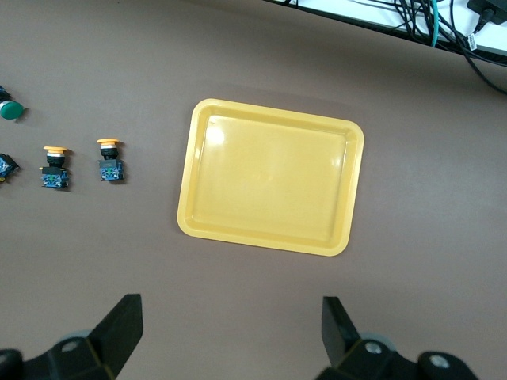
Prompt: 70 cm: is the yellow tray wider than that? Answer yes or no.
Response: no

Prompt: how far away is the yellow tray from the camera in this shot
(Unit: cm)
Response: 61.2 cm

